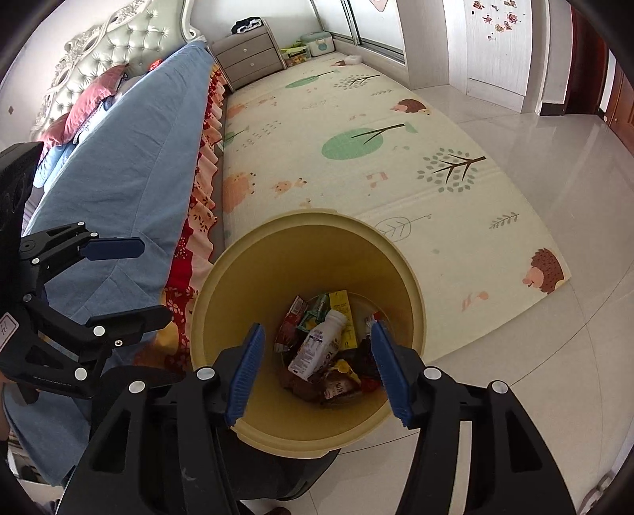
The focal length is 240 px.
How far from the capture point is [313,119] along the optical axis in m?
0.85

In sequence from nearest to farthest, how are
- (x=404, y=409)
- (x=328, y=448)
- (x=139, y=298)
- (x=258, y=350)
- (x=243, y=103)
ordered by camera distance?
(x=404, y=409), (x=258, y=350), (x=328, y=448), (x=139, y=298), (x=243, y=103)

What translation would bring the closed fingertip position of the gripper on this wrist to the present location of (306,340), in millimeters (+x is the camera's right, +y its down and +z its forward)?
(-17, 95, 289)

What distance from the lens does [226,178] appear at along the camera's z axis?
32.74 inches

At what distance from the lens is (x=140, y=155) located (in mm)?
373

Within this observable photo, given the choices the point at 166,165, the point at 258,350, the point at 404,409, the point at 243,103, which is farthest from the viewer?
the point at 243,103

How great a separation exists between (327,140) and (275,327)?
0.64m

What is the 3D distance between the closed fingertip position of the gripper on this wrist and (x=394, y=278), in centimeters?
17.7

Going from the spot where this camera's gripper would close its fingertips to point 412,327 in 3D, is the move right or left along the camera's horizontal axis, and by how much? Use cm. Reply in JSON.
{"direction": "right", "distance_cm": 9.7}

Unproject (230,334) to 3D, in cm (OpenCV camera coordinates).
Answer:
(-13.0, 10.3, 34.5)

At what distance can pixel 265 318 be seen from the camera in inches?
17.27

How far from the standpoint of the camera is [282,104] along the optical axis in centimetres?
99.4

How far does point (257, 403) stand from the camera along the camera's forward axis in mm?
296

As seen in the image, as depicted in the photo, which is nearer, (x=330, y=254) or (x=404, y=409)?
(x=404, y=409)

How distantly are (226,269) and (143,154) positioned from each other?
348 mm

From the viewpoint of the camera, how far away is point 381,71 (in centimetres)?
93.7

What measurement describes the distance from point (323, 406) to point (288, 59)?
1.96m

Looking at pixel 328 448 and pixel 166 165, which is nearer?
pixel 328 448

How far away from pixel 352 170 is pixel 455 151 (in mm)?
340

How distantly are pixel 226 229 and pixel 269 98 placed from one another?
2.871 ft

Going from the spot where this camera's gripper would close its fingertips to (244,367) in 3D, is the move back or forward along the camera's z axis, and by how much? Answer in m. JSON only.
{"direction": "back", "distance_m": 0.044}

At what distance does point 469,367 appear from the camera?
0.39m

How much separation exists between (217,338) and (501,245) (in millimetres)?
623

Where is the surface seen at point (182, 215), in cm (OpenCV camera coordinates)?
(-28.0, -10.8, 45.1)

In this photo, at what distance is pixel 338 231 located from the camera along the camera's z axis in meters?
0.30

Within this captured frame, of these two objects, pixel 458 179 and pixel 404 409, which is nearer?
pixel 404 409

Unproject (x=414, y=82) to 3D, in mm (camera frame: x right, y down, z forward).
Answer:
(440, -818, 788)
